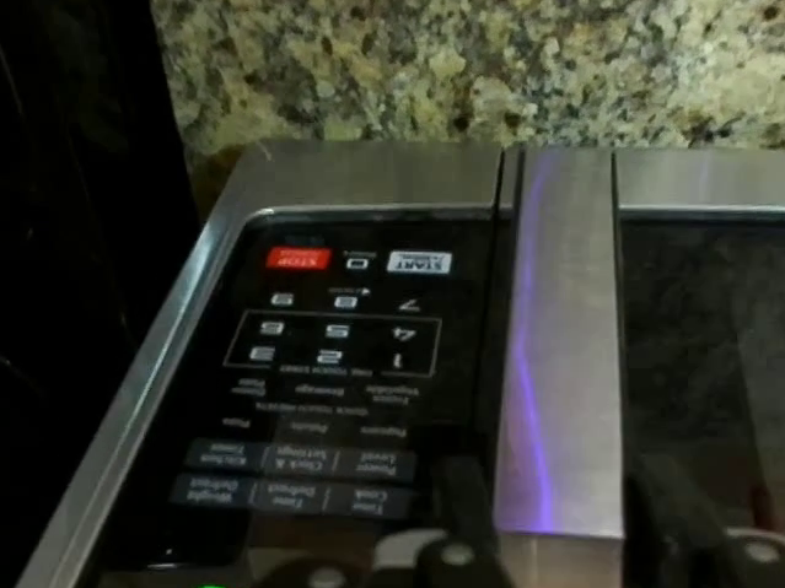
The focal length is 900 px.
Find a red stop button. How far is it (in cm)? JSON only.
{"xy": [286, 257], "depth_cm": 28.8}
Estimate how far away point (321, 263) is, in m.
0.285
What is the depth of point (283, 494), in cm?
21.9
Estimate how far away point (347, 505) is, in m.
0.215
